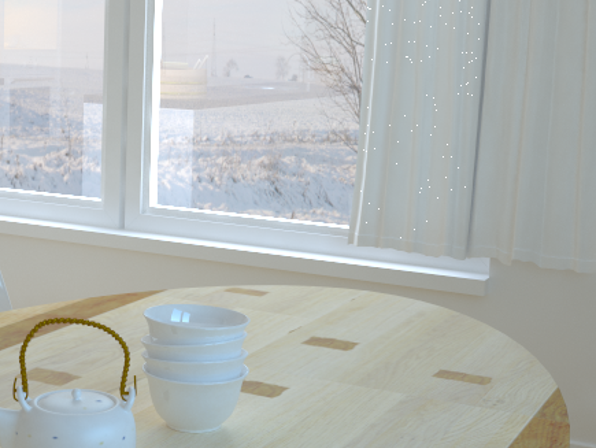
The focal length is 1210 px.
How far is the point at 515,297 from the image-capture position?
3.81 meters

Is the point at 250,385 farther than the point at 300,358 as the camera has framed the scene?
No

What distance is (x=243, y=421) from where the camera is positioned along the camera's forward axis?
5.79ft

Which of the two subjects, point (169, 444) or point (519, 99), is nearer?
point (169, 444)

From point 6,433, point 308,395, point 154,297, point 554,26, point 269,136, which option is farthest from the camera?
point 269,136

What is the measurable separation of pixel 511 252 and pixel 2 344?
1.96 meters

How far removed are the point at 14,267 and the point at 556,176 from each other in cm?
207

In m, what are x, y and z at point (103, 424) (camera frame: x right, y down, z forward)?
(-0.23, 0.23, 1.42)

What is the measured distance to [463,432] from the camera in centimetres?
178

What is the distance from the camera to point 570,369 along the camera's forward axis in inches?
149

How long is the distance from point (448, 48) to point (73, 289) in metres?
1.68

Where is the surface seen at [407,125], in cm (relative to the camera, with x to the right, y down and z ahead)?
(33, -30, 376)

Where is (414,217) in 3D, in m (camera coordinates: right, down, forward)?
(0.35, -0.02, 3.76)

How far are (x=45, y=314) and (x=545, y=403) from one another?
0.96 meters

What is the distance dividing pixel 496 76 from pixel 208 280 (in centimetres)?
124

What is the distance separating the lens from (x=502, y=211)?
12.1ft

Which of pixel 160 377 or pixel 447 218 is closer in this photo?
pixel 160 377

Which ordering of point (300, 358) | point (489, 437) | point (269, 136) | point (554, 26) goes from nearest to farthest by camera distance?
point (489, 437)
point (300, 358)
point (554, 26)
point (269, 136)

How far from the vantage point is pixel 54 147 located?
4519 mm

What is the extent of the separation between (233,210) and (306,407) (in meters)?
2.44

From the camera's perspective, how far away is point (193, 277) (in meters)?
4.25

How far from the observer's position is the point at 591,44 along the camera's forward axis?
3542mm

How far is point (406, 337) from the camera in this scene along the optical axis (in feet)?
7.53
